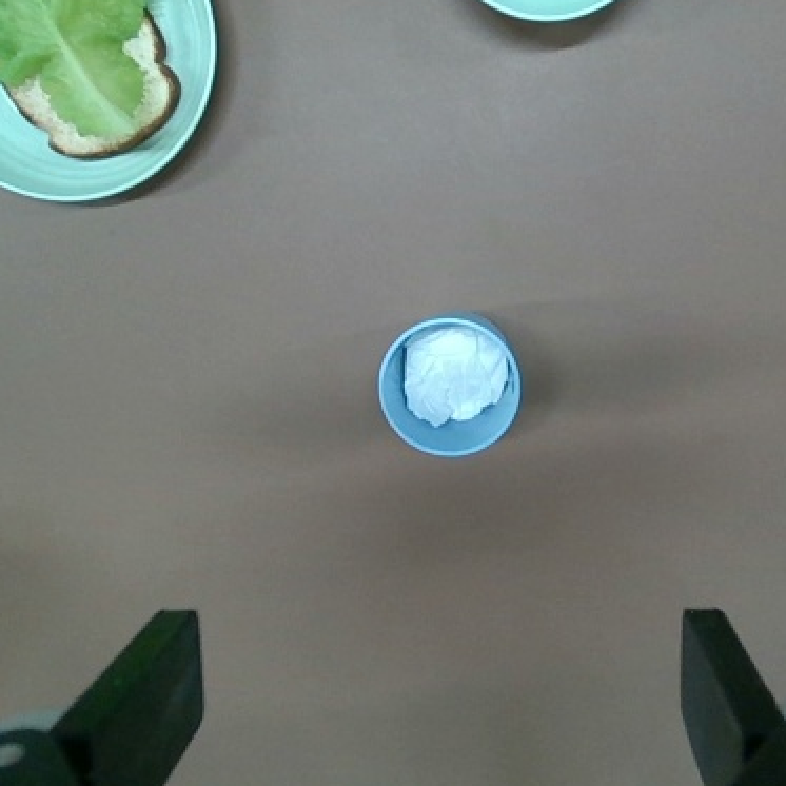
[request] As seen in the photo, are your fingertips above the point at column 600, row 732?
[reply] Yes.
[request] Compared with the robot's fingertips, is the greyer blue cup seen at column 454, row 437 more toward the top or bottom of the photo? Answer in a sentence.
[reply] The greyer blue cup seen at column 454, row 437 is nearer the top of the photo than the robot's fingertips.
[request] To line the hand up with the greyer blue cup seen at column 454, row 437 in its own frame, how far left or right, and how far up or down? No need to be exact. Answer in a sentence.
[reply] It's 2 cm left and 4 cm down in the gripper's frame.
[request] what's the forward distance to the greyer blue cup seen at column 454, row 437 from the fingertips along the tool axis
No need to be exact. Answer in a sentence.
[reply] Moving straight along its axis, the tool tip reaches the level of the greyer blue cup seen at column 454, row 437 after 34 cm.
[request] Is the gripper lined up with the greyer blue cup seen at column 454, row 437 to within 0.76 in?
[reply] No
